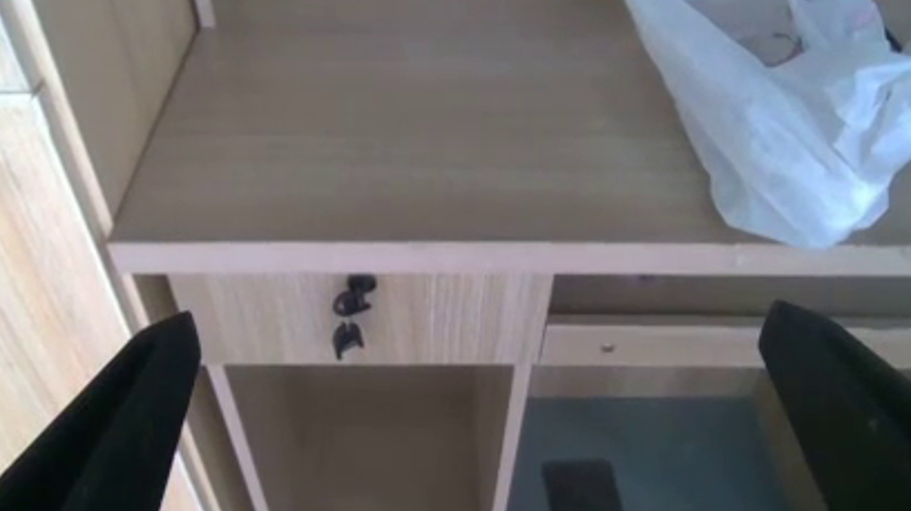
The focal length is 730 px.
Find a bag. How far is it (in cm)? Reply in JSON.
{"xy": [813, 108], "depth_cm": 43.4}
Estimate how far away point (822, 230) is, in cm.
45.5
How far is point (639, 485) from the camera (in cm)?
111.5
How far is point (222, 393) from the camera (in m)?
0.64
